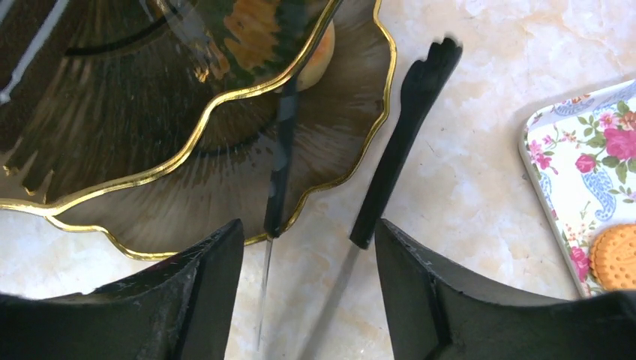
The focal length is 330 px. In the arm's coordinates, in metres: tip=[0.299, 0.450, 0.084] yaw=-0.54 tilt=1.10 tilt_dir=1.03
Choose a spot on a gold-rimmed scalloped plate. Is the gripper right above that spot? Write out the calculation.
Gold-rimmed scalloped plate: at (153, 217)
Where the gripper would land: (309, 236)
Error right in the image ≈ -0.093 m
Error up in the image ≈ 0.009 m
Image right, in the arm's axes = (cos(yaw), sin(yaw)) = (cos(-0.54), sin(-0.54)) = (0.858, -0.514)
Image up, in the arm's axes = (-sin(yaw), cos(yaw)) = (0.514, 0.858)
Move = error right × image right + error up × image up = -0.093 × (0.858, -0.514) + 0.009 × (0.514, 0.858) = (-0.075, 0.056) m
Target = tip + move = (0.299, 0.450) + (-0.075, 0.056) = (0.224, 0.506) m
Distance to move = √((-0.075)² + 0.056²) = 0.094 m
Lined up (within 0.02 m)? 0.094 ≥ 0.02, so no
